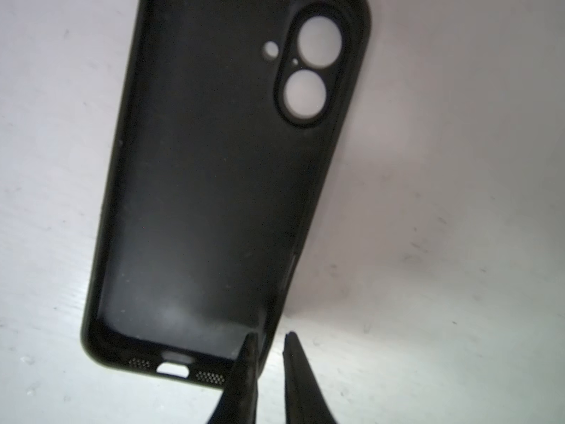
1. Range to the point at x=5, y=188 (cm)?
8.4 centimeters.
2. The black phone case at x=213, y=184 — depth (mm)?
93 millimeters.
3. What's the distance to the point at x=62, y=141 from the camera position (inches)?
3.3 inches.
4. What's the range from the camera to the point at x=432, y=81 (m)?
0.098 meters.
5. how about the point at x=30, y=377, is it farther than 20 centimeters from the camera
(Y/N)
N.
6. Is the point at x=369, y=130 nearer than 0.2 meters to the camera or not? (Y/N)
Y.
